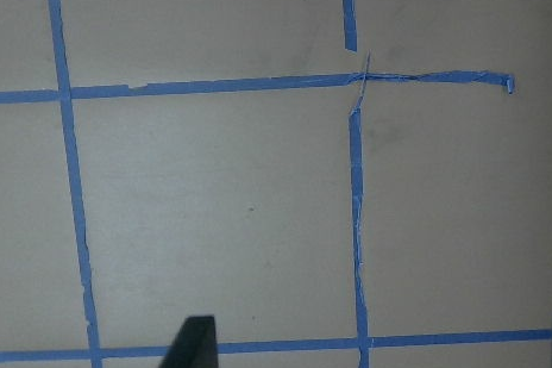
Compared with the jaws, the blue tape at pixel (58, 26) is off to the left.
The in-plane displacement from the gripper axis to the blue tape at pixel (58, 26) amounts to 9.9 in left and 4.3 in up.
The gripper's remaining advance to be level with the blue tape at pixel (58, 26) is 12.2 in.
